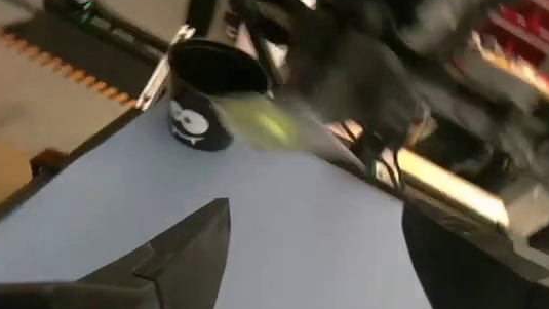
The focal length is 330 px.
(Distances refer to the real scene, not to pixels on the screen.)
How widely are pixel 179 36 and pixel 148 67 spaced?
0.101 metres

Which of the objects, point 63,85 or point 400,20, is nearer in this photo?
point 400,20

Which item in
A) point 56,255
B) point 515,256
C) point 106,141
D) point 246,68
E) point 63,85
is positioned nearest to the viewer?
point 515,256

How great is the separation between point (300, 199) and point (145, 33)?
44.0 centimetres

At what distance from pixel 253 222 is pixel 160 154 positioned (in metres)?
0.163

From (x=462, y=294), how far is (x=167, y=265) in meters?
0.062

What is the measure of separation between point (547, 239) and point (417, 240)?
2198 millimetres

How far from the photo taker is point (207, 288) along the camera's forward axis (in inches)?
3.27

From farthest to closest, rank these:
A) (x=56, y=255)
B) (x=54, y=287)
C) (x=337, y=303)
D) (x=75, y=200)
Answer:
(x=337, y=303) > (x=75, y=200) > (x=56, y=255) > (x=54, y=287)

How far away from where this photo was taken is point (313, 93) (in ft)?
0.583

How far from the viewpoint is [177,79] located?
0.432m

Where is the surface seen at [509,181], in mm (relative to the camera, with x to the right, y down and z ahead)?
(1487, 169, 2028)

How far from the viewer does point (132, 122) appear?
1.631 ft

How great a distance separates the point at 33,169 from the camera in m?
0.388

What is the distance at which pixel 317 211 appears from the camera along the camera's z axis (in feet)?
1.677

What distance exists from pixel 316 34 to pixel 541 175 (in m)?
2.467

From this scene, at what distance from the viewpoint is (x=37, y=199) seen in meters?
0.362

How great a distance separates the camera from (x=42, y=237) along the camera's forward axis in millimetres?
337

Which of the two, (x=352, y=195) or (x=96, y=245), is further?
(x=352, y=195)

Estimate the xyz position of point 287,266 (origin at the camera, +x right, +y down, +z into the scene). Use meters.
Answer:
(0.018, 0.143, 0.424)

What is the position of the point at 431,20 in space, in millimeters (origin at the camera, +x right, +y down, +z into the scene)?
(79, -68, 164)

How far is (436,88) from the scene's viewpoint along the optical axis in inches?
6.78

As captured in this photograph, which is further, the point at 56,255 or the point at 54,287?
the point at 56,255
